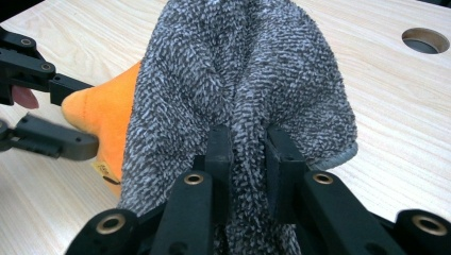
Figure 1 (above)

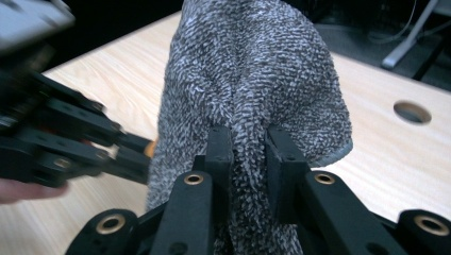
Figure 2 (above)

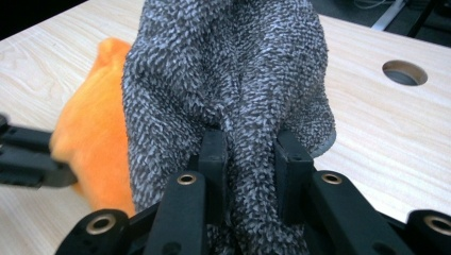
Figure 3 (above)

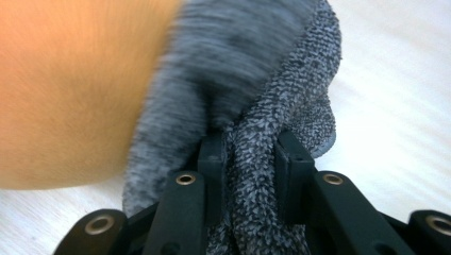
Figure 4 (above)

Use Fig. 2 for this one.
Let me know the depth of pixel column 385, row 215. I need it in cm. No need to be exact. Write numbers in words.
Twenty-five centimetres
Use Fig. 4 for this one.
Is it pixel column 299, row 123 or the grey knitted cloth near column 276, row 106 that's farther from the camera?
Pixel column 299, row 123
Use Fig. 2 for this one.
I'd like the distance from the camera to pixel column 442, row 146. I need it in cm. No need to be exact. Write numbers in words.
Thirty-one centimetres
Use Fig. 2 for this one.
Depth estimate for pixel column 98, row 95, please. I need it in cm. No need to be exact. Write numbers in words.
Thirty-eight centimetres
